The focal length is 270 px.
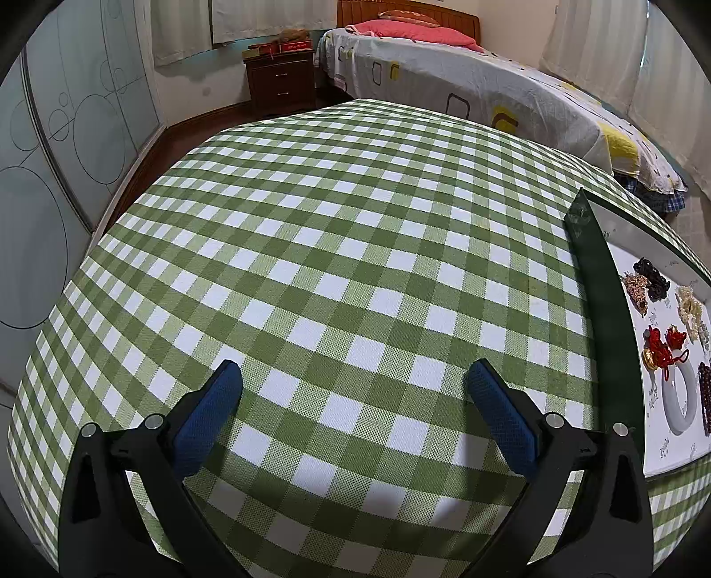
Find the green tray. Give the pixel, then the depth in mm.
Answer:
(591, 285), 132 mm

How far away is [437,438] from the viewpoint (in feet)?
0.32

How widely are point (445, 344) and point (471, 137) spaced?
0.833 feet

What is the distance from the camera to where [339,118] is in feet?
0.92

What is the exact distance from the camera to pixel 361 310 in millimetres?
133

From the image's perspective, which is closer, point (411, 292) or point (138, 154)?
point (411, 292)

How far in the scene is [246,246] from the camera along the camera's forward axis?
0.16m

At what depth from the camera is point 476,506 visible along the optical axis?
0.08m

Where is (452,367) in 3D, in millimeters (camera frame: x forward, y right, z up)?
(115, 43, -37)

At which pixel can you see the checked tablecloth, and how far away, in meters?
(338, 276), 0.145 meters

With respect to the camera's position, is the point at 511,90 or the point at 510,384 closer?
the point at 510,384

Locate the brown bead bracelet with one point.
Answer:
[705, 400]

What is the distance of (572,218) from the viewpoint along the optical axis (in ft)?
0.54

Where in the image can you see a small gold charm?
[650,356]

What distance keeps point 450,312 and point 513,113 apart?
0.58 m

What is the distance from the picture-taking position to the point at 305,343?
0.12m

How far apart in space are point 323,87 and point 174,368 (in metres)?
2.25

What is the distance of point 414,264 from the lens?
5.91 inches

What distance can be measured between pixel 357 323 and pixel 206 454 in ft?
0.29

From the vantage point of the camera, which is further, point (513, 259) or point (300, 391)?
point (513, 259)

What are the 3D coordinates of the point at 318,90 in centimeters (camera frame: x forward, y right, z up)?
(171.2, -28.9, 151.8)
